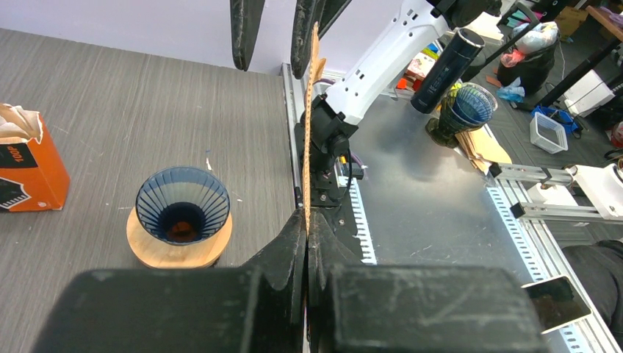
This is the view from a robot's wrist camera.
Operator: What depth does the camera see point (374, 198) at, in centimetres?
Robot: Approximately 62.3cm
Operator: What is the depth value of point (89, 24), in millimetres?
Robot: Approximately 633mm
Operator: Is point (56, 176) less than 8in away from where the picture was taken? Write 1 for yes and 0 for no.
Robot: 0
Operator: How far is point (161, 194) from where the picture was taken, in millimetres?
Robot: Approximately 364mm
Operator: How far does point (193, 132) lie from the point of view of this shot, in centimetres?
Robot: Approximately 59.3cm
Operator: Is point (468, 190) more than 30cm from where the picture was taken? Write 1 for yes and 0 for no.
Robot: 1
